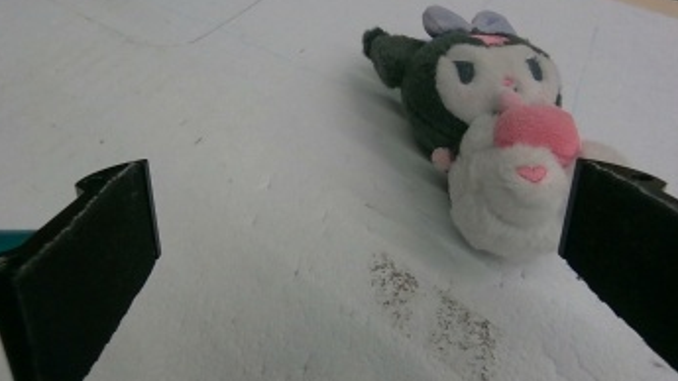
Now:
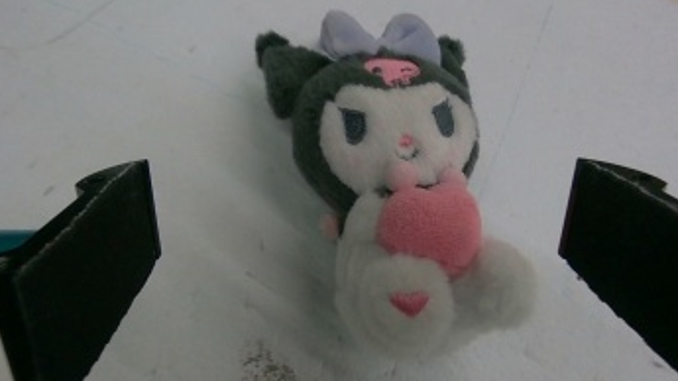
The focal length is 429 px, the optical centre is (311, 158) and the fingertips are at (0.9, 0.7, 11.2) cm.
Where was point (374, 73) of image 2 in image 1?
[475, 38]
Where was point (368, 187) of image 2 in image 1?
[479, 113]
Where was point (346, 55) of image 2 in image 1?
[449, 30]
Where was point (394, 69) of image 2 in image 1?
[489, 38]
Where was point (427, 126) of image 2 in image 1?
[523, 71]
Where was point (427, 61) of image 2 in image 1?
[513, 35]
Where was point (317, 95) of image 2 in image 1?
[431, 54]
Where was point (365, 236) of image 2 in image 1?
[484, 143]
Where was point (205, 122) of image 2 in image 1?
[319, 99]
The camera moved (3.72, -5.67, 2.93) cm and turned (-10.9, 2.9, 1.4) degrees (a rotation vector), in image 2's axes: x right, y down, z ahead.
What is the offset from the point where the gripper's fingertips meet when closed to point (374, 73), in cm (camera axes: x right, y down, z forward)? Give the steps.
Same point in image 1: (475, 38)
Lens distortion: small
Corrected for the turn = (475, 38) rotated by (10.9, -2.9, -1.4) degrees = (458, -57)
Parallax in y = -57 - 73 = -130 px
Pixels from centre = -57 - 158 = -215 px
Depth = (focal length × move down - pixels from centre × move ahead) / parallax = (429 × (-5.67) - (-215) × 2.93) / (-130) = (-2432.43 - (-629.95)) / (-130) = -1802.48 / (-130) = 13.9 cm
Right of the camera = (x - centre x) × depth / focal length = (374 - 311) × 13.9 / 429 = 2.0 cm
Down from the camera = (y - centre y) × depth / focal length = (73 - 158) × 13.9 / 429 = -2.8 cm
Offset = (right, down, depth) - fingertips = (2.0, -2.8, 13.9) - (0.9, 0.7, 11.2) = (1.1, -3.5, 2.7) cm
Between the fingers? no
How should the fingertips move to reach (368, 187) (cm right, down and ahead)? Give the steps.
Same point in image 1: (479, 113)
Lens distortion: small
Corrected for the turn = (479, 113) rotated by (10.9, -2.9, -1.4) degrees = (458, 25)
Parallax in y = 25 - 187 = -162 px
Pixels from centre = 25 - 158 = -133 px
Depth = (focal length × move down - pixels from centre × move ahead) / parallax = (429 × (-5.67) - (-133) × 2.93) / (-162) = (-2432.43 - (-389.69)) / (-162) = -2042.74 / (-162) = 12.6 cm
Right of the camera = (x - centre x) × depth / focal length = (368 - 311) × 12.6 / 429 = 1.7 cm
Down from the camera = (y - centre y) × depth / focal length = (187 - 158) × 12.6 / 429 = 0.9 cm
Offset = (right, down, depth) - fingertips = (1.7, 0.9, 12.6) - (0.9, 0.7, 11.2) = (0.8, 0.2, 1.4) cm
Between the fingers? maybe
